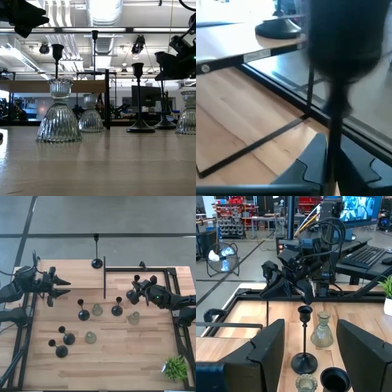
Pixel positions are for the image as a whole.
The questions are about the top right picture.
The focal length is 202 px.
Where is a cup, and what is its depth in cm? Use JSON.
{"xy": [346, 37], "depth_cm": 6.6}
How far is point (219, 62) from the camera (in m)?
0.203
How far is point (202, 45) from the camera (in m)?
0.225
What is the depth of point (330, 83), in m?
0.075
